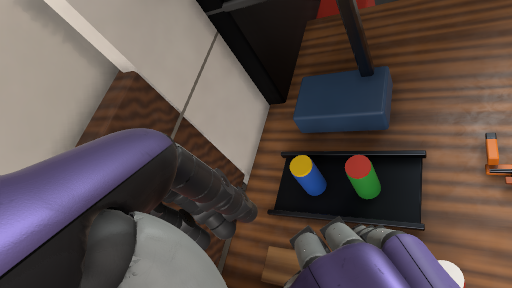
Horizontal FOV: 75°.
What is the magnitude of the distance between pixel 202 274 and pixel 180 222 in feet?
0.660

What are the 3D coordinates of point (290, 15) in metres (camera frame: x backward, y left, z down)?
(-1.279, -0.133, -0.496)

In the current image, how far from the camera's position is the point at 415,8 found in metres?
1.179

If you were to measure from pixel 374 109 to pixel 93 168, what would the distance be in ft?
2.940

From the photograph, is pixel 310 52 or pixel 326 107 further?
pixel 310 52

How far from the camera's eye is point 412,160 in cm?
88.3

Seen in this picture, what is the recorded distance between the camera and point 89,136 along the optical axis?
684mm

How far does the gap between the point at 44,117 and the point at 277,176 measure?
2.160 feet

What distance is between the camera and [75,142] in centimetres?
71.8

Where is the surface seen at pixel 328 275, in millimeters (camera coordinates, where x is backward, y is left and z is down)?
(-258, -56, 102)

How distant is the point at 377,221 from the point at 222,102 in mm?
547

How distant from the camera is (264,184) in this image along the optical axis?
1078 mm

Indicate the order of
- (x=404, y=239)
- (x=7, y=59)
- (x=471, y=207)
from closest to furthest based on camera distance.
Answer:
(x=404, y=239) → (x=7, y=59) → (x=471, y=207)

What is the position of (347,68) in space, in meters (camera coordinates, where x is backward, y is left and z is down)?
(-1.178, -0.325, -0.268)

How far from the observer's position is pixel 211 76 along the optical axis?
96.6cm

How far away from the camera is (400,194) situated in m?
0.851

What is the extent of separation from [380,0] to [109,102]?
1395mm

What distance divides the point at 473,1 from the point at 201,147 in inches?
39.13

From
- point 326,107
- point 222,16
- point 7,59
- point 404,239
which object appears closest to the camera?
point 404,239

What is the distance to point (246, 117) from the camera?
3.689 feet

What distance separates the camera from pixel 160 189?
176 mm

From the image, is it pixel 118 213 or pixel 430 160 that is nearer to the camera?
pixel 118 213

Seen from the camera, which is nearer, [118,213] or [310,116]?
[118,213]
